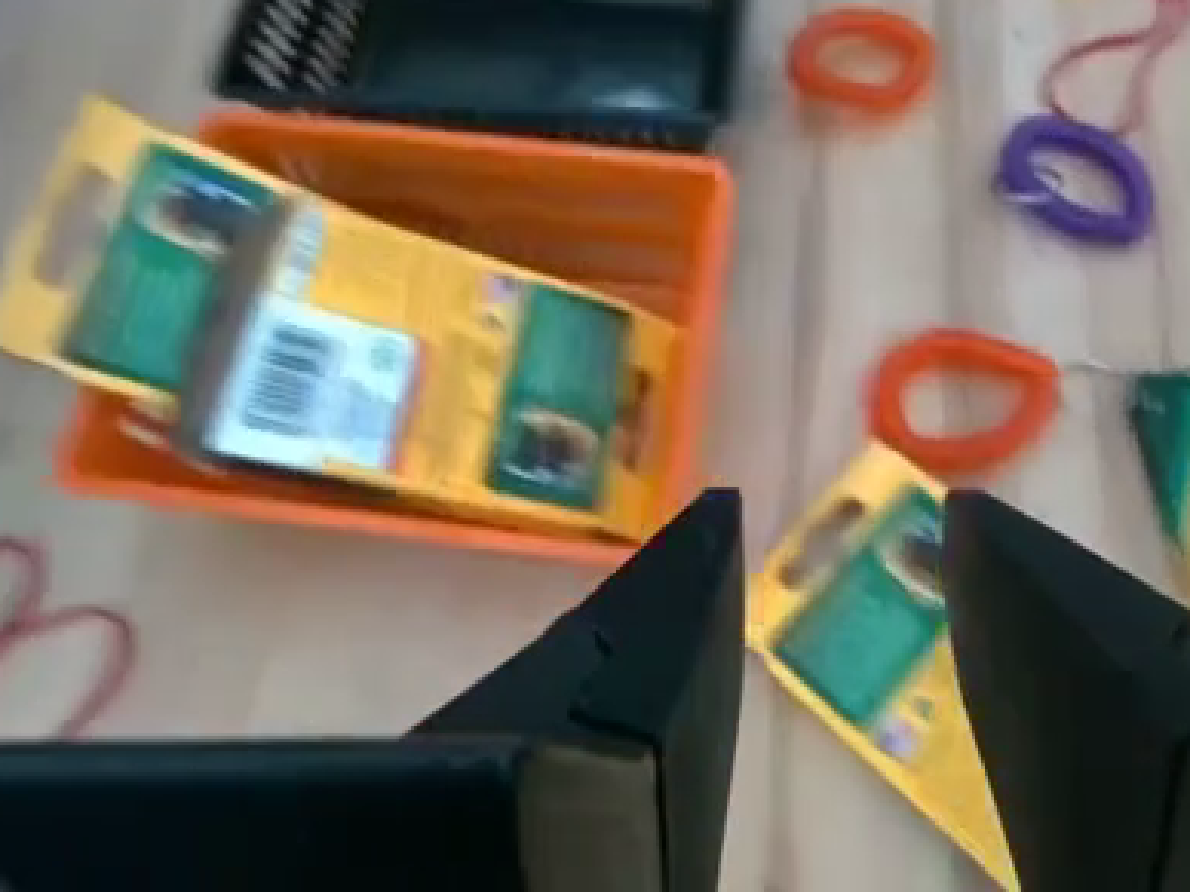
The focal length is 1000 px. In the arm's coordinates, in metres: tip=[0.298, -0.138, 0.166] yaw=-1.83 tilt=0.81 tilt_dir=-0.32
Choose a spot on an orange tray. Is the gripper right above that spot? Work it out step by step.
Orange tray: at (483, 182)
Spot straight below the gripper: (746, 710)
Gap right in the picture: about -0.078 m
Gap up in the picture: about 0.137 m
Picture right, in the arm's axes = (cos(yaw), sin(yaw)) = (cos(-1.83), sin(-1.83)) = (-0.256, -0.967)
Picture up, in the arm's axes = (-sin(yaw), cos(yaw)) = (0.967, -0.256)
Move = gap right * picture right + gap up * picture up = -0.078 * (-0.256, -0.967) + 0.137 * (0.967, -0.256) = (0.152, 0.040) m
Goal = tip + move = (0.298, -0.138) + (0.152, 0.040) = (0.450, -0.098) m
Distance to move = sqrt(0.152^2 + 0.040^2) = 0.157 m
Lined up (within 0.02 m)? 0.157 >= 0.02, so no
